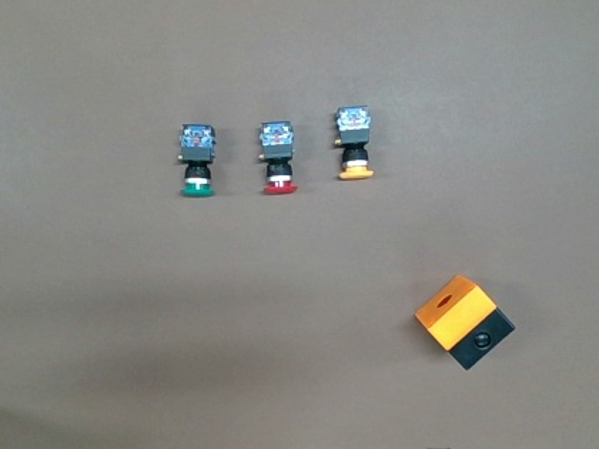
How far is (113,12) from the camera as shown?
64.2cm

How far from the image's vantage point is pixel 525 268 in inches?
25.92

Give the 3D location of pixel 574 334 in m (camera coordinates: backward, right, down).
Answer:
(-0.664, 0.336, 0.135)

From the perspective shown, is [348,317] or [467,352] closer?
[467,352]

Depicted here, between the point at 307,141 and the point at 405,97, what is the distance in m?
0.124

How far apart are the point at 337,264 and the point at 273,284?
0.081m

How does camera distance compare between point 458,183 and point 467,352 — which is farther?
point 458,183

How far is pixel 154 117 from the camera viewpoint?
2.135 ft

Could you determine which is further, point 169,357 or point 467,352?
point 169,357

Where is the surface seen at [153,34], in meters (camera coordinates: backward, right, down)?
(-0.644, -0.167, -0.216)

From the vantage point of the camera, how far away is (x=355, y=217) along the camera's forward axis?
657mm

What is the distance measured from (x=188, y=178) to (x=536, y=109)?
40.8 centimetres

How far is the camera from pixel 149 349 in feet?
2.204

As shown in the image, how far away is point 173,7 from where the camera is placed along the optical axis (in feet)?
2.102

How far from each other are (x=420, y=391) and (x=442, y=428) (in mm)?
58

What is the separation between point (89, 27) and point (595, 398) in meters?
0.753

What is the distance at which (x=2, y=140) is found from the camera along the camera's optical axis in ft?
2.149

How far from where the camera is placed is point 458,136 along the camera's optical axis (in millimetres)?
648

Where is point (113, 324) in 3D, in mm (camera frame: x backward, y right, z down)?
(-670, -228, 123)

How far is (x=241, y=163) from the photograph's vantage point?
2.146 feet

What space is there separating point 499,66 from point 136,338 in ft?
1.763
